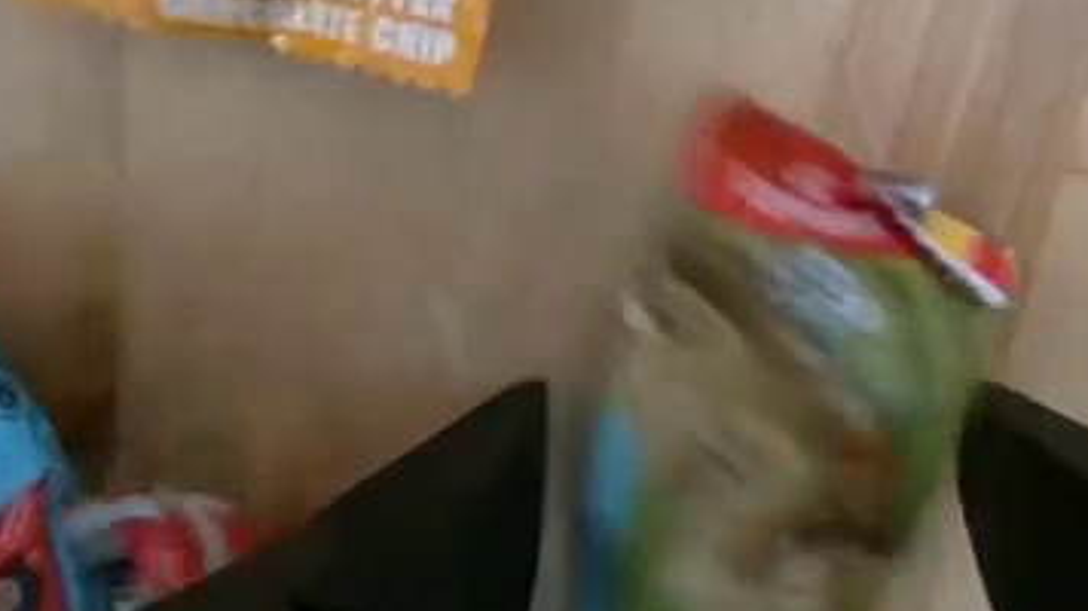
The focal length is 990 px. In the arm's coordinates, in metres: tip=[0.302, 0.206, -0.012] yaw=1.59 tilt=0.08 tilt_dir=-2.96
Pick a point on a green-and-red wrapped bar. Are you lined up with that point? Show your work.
Green-and-red wrapped bar: pixel (796, 386)
Spot straight below the gripper: (747, 417)
Offset right in the picture ≈ 0.003 m
Offset up in the picture ≈ 0.010 m
Picture right, in the arm's axes = (cos(yaw), sin(yaw)) = (cos(1.59), sin(1.59)) = (-0.019, 1.000)
Picture up, in the arm's axes = (-sin(yaw), cos(yaw)) = (-1.000, -0.019)
Move = offset right × picture right + offset up × picture up = 0.003 × (-0.019, 1.000) + 0.010 × (-1.000, -0.019) = (-0.010, 0.003) m
Target = tip + move = (0.302, 0.206) + (-0.010, 0.003) = (0.292, 0.209) m
Distance to move = √((-0.010)² + 0.003²) = 0.010 m
Lined up (within 0.02 m)? 0.010 < 0.02, so yes
